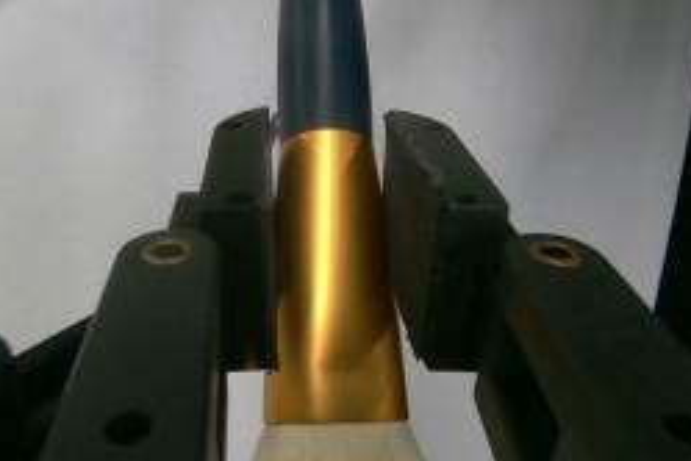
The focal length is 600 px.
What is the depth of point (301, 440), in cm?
8.1
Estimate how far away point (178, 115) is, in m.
0.23
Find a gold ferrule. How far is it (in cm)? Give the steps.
Position in the image: (337, 379)
Endpoints: (335, 131), (335, 420)
Span in the image = 420 − 131 = 289 px
True span ≈ 4.3 cm
Distance from the camera = focal length × true span / span in the image = 600 × 4.3 / 289 = 8.9 cm
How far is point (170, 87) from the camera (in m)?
0.23
